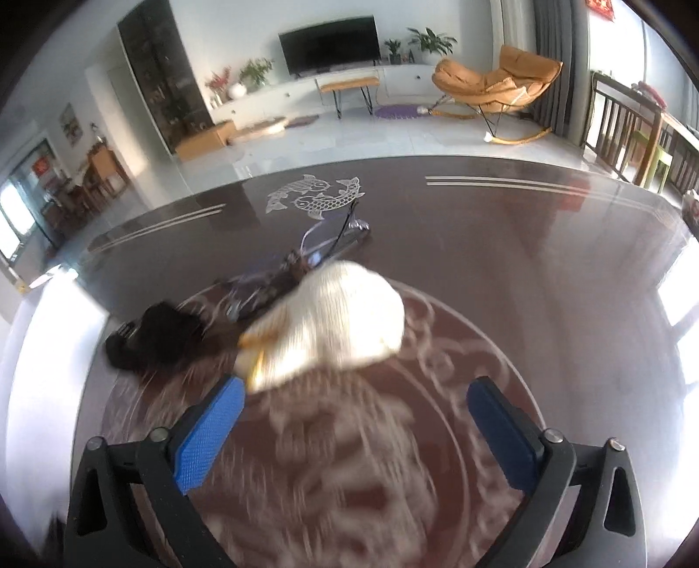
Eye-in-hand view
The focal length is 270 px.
> Depth-wise, the point at <457, 306> or the point at <249, 418>: which comes first?
the point at <249, 418>
> The point at <263, 294> — depth (inches)?
8.2 inches
> Give me the range from the camera to the point at <321, 324>. Give it in inches.
5.3 inches
> closest to cam between the point at <500, 306> and the point at <337, 106>?
the point at <500, 306>
> At what distance from the camera does the point at <396, 416> appear (inches)?
5.6 inches
